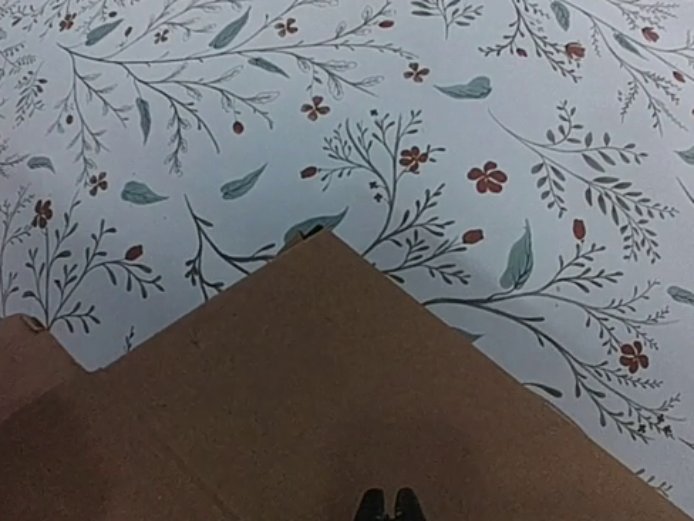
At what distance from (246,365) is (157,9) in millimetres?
271

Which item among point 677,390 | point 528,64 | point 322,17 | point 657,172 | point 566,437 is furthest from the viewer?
point 322,17

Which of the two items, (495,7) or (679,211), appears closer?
(679,211)

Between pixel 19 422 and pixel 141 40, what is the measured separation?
0.26m

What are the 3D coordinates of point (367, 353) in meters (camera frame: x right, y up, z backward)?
(0.006, -0.027, -0.141)

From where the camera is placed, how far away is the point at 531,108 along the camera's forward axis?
21.8cm

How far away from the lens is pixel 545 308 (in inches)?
7.68

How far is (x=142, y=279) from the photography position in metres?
0.23

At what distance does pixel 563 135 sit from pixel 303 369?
167mm

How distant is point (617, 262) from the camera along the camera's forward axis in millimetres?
193

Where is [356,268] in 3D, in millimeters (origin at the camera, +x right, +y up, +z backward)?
(3, -3, -158)

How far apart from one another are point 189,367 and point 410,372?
6.4cm

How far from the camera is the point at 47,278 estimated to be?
0.24 meters

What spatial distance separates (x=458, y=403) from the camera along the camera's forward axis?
139mm

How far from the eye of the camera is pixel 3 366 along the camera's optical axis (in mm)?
112

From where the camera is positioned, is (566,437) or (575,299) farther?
(575,299)

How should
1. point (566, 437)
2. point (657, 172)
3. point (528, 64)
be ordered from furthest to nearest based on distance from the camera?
point (528, 64) > point (657, 172) > point (566, 437)

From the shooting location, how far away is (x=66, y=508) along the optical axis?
9.4cm

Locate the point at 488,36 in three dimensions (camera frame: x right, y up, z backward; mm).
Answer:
(74, 120, -233)

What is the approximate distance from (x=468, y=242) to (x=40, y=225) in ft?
0.81

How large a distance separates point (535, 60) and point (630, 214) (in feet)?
0.31

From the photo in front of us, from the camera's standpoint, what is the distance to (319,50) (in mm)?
249

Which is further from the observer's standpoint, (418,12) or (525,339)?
(418,12)
